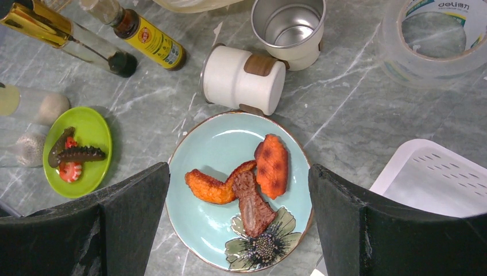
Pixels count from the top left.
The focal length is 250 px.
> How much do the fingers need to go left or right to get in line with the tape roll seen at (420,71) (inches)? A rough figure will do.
7in to the right.
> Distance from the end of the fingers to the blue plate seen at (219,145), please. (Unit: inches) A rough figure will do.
8in.
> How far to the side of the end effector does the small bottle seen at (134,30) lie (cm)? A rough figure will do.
13cm to the left.
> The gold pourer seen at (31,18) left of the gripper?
Yes.
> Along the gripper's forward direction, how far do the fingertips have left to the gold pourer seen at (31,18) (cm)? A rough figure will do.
19cm.
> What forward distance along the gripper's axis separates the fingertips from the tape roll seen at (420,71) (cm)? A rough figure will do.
13cm.
